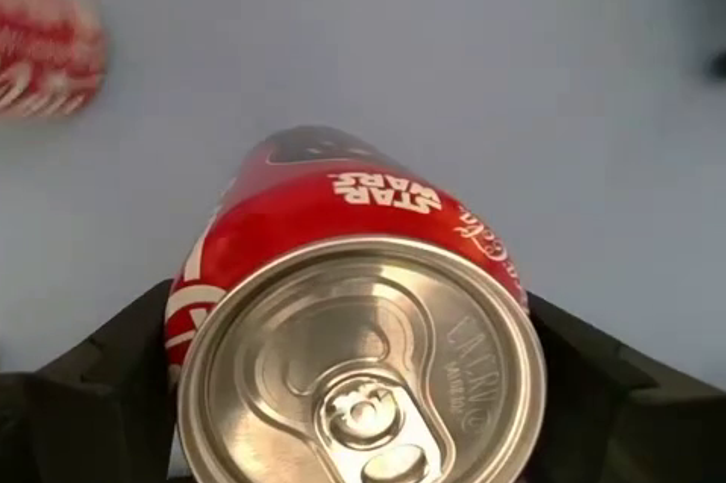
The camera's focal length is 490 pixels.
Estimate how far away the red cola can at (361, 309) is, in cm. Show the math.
True size ≈ 5.5 cm
Edge pixels: (167, 309), (526, 309)
Size in pixels = 526 - 167 = 359 px
Depth = focal length * true size / size in pixels = 490 * 5.5 / 359 = 7.5 cm
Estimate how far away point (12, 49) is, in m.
0.15
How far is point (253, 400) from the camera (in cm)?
7.6
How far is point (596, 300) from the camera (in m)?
0.23
